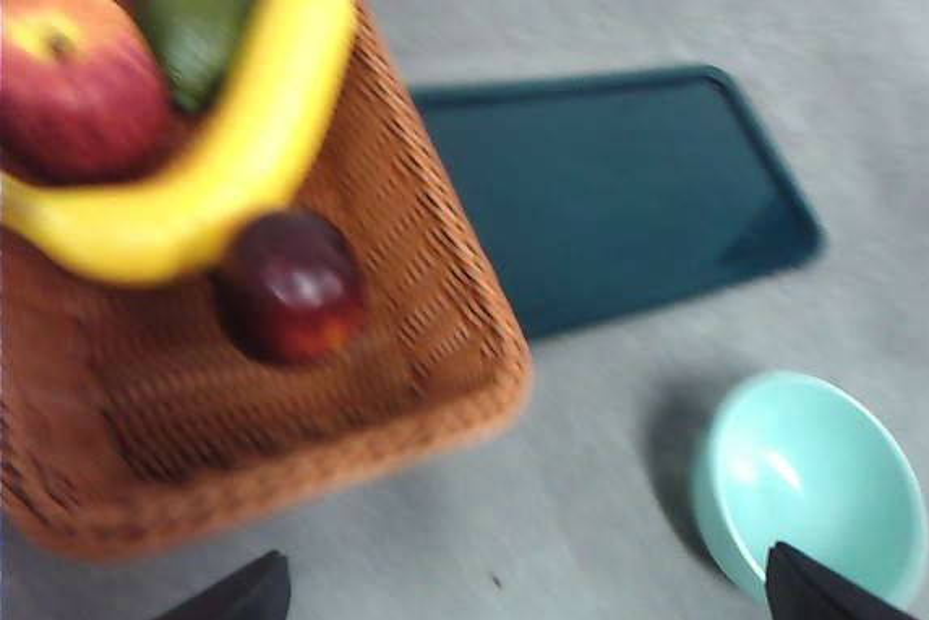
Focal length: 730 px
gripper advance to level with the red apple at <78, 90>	0.195 m
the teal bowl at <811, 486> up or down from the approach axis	down
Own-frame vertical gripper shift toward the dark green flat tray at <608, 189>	up
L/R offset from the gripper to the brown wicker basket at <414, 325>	left: 0.057 m
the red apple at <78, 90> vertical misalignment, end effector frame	up: 0.080 m
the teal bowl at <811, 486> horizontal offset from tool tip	right: 0.158 m
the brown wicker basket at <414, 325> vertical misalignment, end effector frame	down: 0.022 m
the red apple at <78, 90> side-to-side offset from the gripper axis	left: 0.172 m
